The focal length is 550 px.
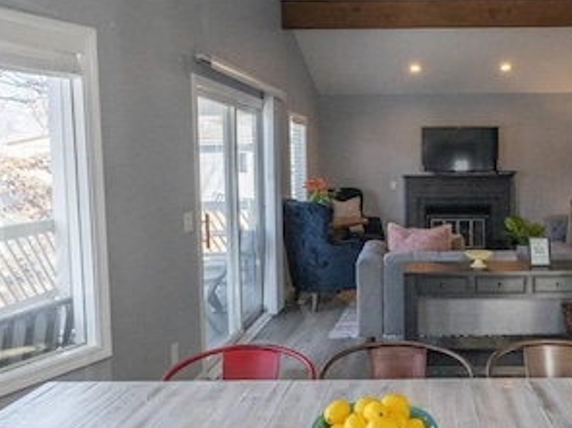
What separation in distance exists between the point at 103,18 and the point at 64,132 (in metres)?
0.55

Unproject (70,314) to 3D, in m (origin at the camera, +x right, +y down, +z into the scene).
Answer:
(-0.92, 0.45, 2.76)

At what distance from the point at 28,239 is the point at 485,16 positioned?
184 inches

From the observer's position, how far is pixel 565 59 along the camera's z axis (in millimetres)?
6188

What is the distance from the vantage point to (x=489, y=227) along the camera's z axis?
7267 mm

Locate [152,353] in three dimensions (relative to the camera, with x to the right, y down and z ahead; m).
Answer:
(-0.65, 0.73, 3.13)

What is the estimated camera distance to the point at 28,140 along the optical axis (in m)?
2.58

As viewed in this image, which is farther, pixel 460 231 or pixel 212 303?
pixel 460 231

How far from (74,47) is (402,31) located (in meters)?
4.38

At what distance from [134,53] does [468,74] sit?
5.12m

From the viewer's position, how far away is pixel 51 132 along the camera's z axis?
265 cm

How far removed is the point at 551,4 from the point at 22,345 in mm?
5332

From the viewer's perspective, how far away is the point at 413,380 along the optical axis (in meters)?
1.71

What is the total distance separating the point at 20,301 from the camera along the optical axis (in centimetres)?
261

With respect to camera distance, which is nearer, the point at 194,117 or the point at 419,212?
the point at 194,117

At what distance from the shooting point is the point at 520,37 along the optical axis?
5.91 m

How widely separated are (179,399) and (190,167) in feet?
6.66

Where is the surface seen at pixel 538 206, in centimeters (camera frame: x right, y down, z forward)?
(362, -11, 727)

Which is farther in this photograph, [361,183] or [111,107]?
[361,183]

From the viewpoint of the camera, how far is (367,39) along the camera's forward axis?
6.31 metres

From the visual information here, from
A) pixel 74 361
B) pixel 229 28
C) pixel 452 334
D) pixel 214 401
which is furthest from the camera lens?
pixel 229 28

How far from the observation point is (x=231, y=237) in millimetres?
4390

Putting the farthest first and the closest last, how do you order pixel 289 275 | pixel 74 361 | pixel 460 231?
pixel 460 231
pixel 289 275
pixel 74 361
